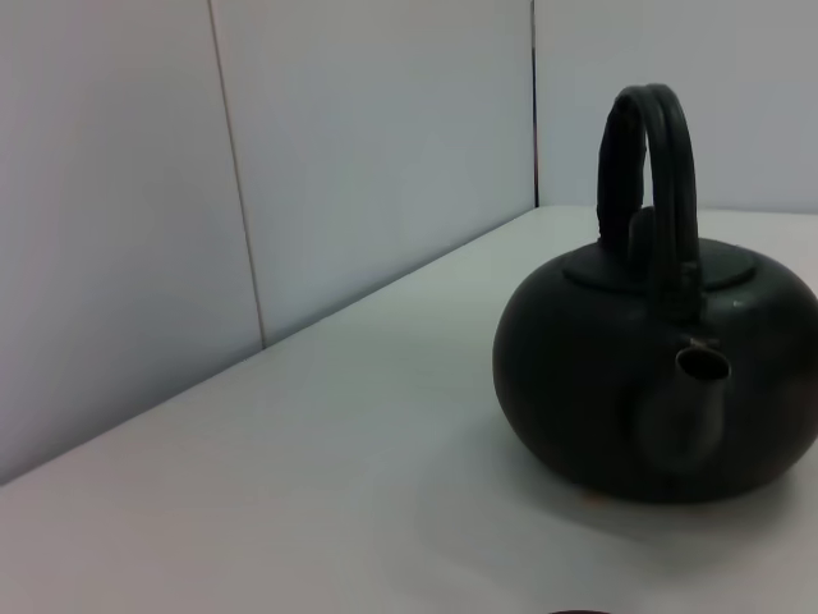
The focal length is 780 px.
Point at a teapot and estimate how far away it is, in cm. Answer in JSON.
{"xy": [655, 361], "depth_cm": 27.0}
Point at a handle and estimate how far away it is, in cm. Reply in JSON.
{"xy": [648, 109], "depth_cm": 28.0}
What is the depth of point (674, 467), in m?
0.268
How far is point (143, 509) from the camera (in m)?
0.346
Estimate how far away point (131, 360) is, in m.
0.440
